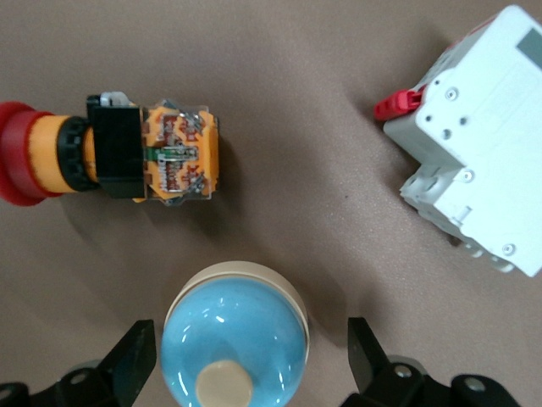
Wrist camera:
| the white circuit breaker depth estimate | 10.2 cm. |
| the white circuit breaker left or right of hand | Right. |
